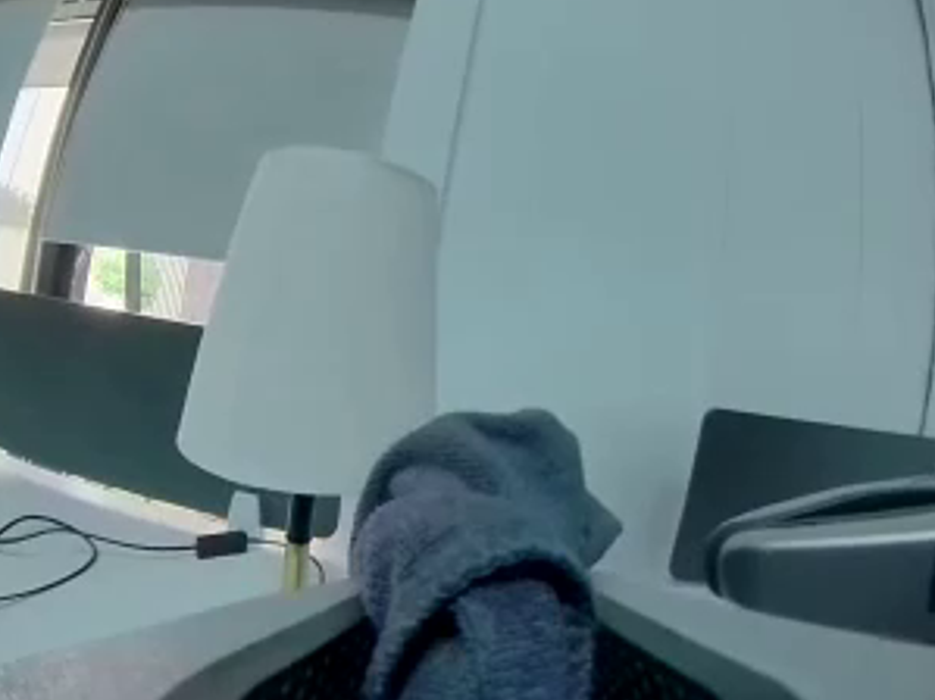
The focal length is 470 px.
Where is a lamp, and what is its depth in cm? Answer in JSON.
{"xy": [311, 317], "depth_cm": 22.0}
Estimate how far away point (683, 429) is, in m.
0.696
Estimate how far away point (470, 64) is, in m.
0.656
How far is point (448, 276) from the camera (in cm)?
66.1
